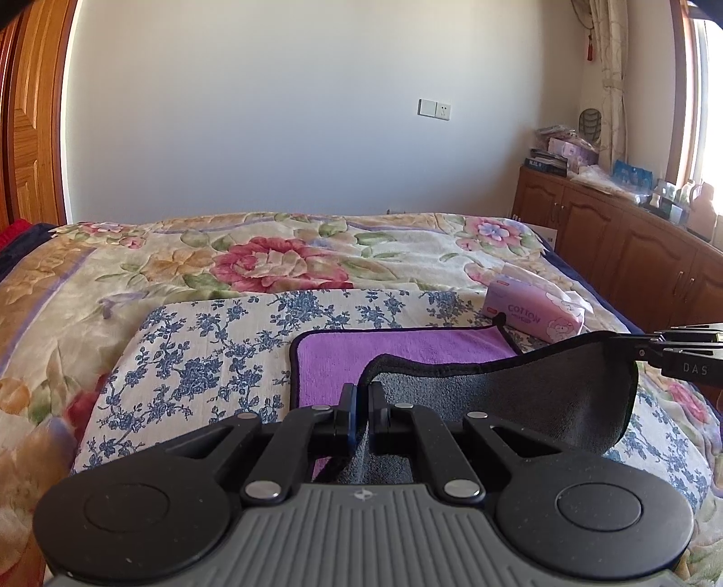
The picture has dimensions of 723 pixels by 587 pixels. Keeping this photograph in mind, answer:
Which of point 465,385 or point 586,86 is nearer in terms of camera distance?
point 465,385

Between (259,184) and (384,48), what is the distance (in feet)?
2.97

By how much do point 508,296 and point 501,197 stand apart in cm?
154.6

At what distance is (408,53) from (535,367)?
165.8cm

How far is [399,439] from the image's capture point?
9.7cm

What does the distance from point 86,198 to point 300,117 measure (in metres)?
1.20

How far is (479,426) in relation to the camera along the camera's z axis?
0.281 feet

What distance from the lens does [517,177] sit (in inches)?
66.60

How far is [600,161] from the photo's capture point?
1.31m

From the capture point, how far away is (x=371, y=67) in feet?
4.17

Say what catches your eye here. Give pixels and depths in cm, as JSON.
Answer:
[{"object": "floral quilt", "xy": [279, 257], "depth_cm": 66.6}, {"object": "blue-flowered cloth", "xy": [204, 352], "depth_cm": 35.4}, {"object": "wooden cabinet", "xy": [633, 253], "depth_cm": 100.7}]

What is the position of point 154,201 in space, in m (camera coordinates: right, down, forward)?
(-1.035, -0.549, 1.356)

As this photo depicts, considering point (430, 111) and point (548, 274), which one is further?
point (430, 111)

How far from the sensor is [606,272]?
116.7 centimetres

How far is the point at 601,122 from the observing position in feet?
4.02

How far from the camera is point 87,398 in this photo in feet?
0.91

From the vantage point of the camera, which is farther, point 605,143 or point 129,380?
point 605,143

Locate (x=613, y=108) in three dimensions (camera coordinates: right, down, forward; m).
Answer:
(1.270, -1.044, 1.116)
